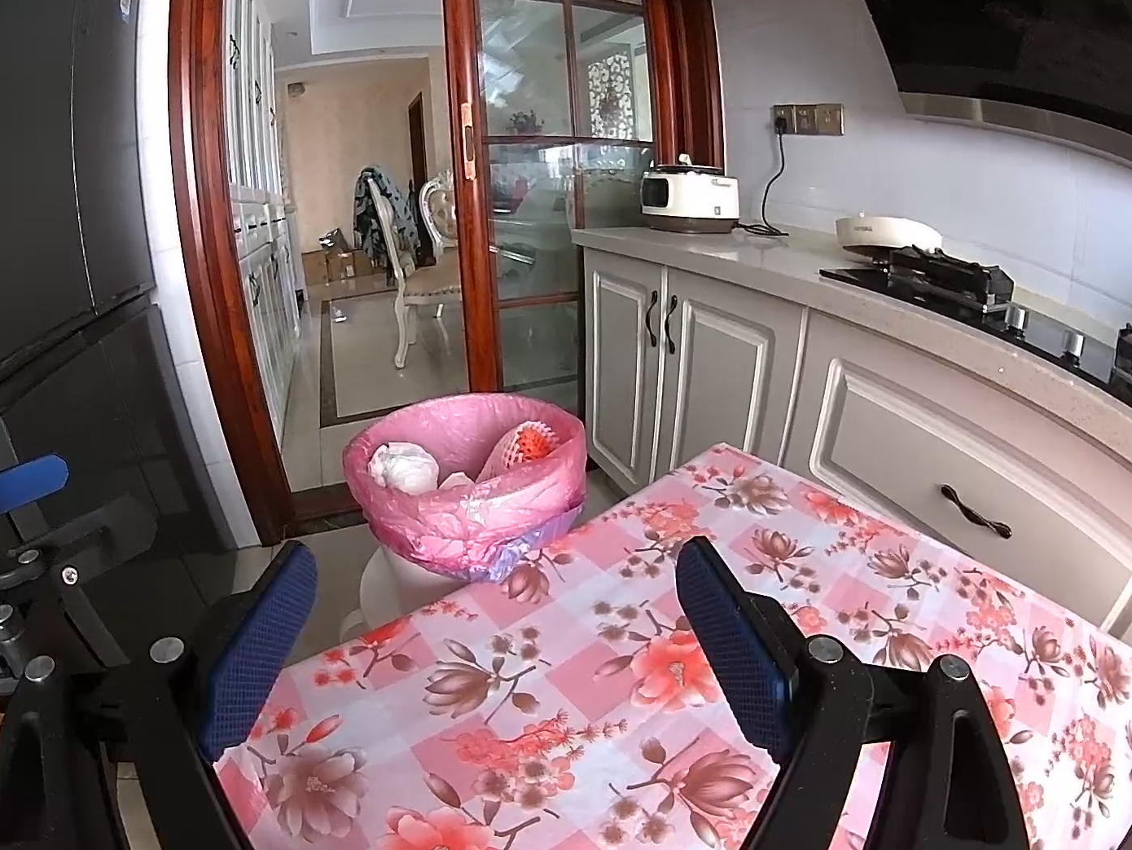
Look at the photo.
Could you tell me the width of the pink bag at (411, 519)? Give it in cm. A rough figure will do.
Approx. 23 cm

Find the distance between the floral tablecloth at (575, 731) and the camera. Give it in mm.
Approx. 289 mm

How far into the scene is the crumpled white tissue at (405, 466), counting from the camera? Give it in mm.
Approx. 506 mm

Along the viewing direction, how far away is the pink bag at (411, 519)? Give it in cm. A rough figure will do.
Approx. 43 cm

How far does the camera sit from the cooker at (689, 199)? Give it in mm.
Approx. 1158 mm

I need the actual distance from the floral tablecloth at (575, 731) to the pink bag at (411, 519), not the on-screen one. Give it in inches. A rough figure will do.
Approx. 9 in

